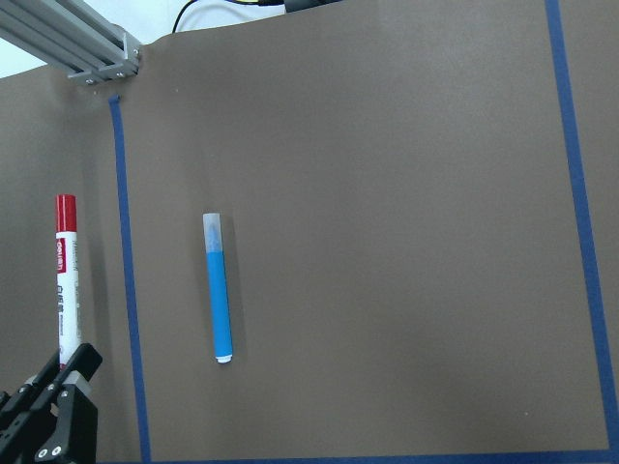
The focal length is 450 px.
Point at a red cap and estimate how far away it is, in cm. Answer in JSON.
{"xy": [65, 202], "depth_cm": 35.9}
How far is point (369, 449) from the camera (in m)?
0.37
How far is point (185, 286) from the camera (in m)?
0.41
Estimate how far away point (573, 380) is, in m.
0.35
